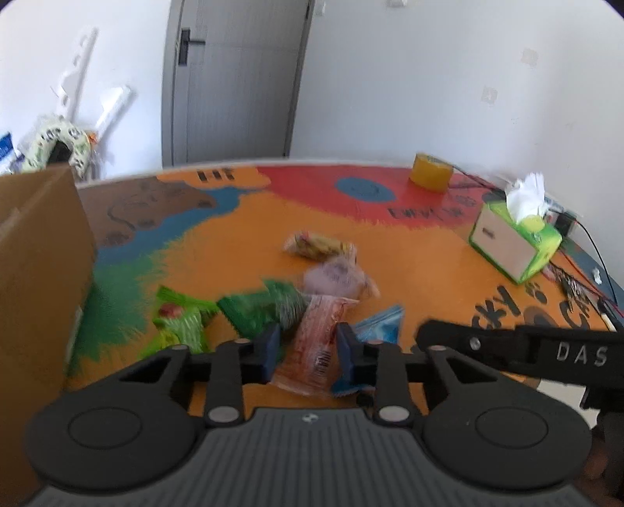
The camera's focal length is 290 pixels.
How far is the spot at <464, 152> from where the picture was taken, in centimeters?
78.5
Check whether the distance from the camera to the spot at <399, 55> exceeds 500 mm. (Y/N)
Y
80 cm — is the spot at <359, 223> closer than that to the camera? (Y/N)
Y
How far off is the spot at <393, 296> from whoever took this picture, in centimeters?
23.6
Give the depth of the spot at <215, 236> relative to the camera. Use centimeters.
26.5
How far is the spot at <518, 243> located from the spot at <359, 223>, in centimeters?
19.3
